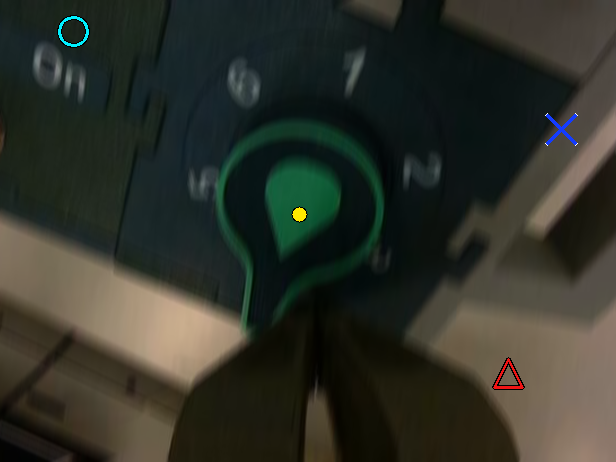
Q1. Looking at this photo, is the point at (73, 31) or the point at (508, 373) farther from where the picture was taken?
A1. the point at (508, 373)

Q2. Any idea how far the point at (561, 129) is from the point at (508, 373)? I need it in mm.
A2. 191 millimeters

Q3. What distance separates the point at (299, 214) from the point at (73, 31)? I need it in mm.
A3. 78 millimeters

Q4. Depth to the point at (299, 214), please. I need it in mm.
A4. 116 millimeters

